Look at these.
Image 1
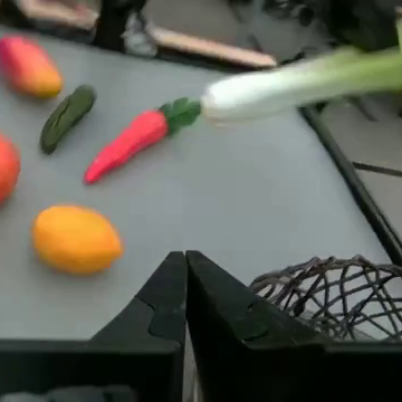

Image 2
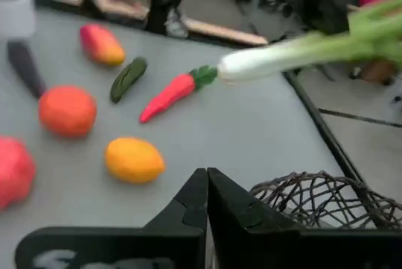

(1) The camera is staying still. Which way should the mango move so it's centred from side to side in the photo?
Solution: right
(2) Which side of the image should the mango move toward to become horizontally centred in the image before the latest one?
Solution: right
